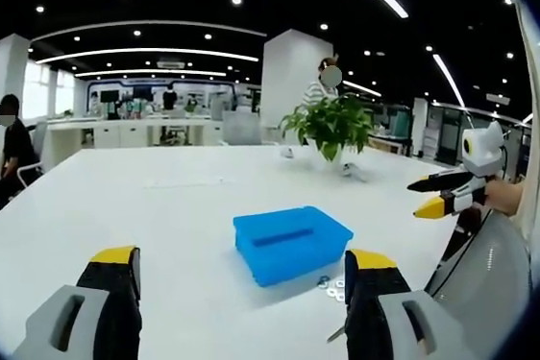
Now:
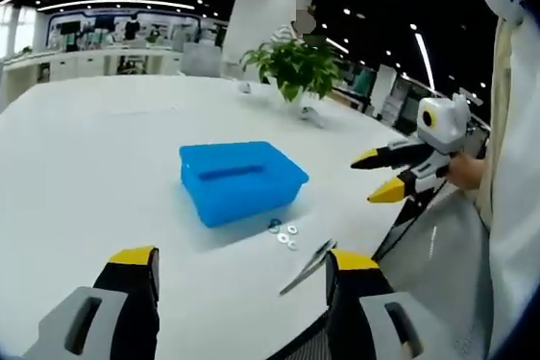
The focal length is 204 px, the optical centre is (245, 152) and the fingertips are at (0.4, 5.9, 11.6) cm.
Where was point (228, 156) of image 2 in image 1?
[277, 224]
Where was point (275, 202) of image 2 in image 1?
[323, 260]
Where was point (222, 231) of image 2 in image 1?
[275, 290]
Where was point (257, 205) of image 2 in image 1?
[308, 265]
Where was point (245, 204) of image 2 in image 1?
[295, 264]
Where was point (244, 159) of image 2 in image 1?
[293, 225]
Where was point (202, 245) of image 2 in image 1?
[256, 303]
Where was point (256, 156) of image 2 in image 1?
[303, 221]
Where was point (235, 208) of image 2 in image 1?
[287, 269]
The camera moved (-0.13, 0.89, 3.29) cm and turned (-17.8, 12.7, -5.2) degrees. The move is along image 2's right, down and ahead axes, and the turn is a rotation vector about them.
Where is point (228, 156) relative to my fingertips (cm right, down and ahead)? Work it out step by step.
Match in image 1: (277, 224)
Lens distortion: small
With the camera's turn undone = (277, 224) rotated by (17.8, -12.7, 5.2) degrees = (227, 158)
Disparity in y = 158 − 156 = 2 px, too small to triangulate
Depth ≈ 33.7 cm
Right of the camera = (x − centre x) × depth ÷ focal length = (228 − 245) × 33.7 ÷ 204 = -2.8 cm
Down from the camera = (y − centre y) × depth ÷ focal length = (156 − 152) × 33.7 ÷ 204 = 0.7 cm
Offset = (right, down, depth) − fingertips = (-2.8, 0.7, 33.7) − (0.4, 5.9, 11.6) = (-3.2, -5.2, 22.1) cm
If I closed now, would that point be between the fingertips? no
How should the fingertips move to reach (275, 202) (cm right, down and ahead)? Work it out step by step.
Match in image 1: (323, 260)
Lens distortion: too large to triangulate
Depth ≈ 28.3 cm
Right of the camera ≈ 4.2 cm
Down from the camera ≈ 7.1 cm
Offset = (right, down, depth) − fingertips = (4.2, 7.1, 28.3) − (0.4, 5.9, 11.6) = (3.8, 1.2, 16.7) cm
If I closed now, would that point be between the fingertips? no
